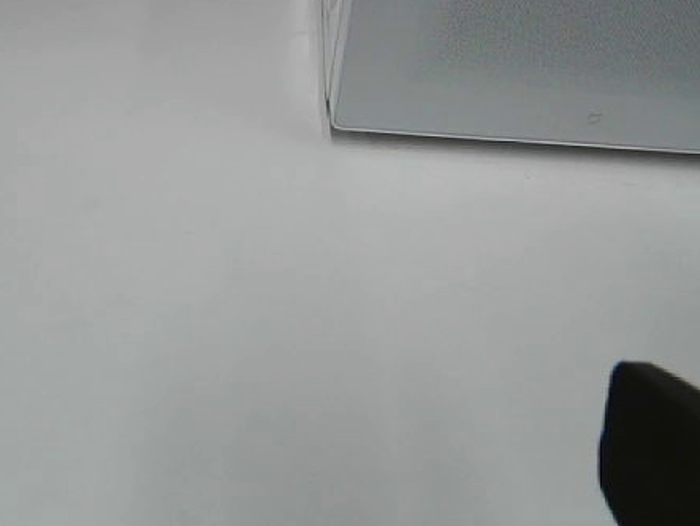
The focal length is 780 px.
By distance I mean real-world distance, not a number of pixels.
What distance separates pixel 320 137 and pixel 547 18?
0.164 m

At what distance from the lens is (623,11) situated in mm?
450

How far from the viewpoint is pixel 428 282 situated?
462 millimetres

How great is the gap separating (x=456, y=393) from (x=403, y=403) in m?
0.029

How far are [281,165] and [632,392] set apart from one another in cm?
41.2

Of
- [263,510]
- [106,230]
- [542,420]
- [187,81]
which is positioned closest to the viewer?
[263,510]

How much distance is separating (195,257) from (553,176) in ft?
0.797

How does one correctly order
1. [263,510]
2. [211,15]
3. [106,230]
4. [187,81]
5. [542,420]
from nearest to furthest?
[263,510], [542,420], [106,230], [187,81], [211,15]

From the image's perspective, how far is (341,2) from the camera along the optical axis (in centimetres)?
46.9

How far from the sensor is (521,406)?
0.417 m

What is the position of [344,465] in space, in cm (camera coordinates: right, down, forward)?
(-0.3, 9.8, 38.7)

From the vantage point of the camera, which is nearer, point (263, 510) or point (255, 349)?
point (263, 510)

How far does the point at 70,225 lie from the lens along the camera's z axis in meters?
0.461

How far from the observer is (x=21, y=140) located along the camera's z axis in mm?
501

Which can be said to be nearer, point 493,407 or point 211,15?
point 493,407

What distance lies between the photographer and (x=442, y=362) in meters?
0.430

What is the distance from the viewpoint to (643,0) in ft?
1.460

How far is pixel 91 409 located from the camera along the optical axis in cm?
38.8

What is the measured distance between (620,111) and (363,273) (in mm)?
198

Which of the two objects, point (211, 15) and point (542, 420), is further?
point (211, 15)

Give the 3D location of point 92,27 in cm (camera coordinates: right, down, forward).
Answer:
(-19.8, -18.1, 58.4)

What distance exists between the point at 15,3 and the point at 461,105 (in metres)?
0.363

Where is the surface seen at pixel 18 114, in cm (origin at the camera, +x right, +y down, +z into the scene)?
(-22.6, -10.1, 51.6)
